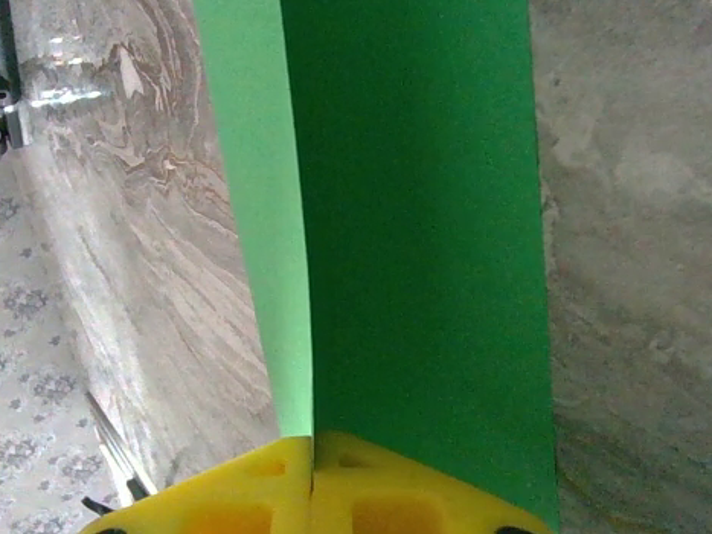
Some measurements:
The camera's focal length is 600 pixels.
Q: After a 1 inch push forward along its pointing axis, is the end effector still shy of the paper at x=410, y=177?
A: No.
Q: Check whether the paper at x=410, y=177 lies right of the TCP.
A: Yes.
